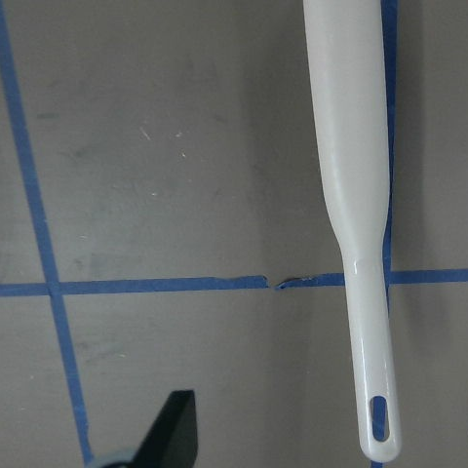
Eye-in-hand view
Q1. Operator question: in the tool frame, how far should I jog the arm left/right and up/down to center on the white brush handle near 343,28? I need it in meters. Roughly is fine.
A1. Move 0.01 meters to the right and 0.15 meters up.

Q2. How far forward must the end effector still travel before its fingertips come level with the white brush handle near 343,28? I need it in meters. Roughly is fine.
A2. 0.09 meters.

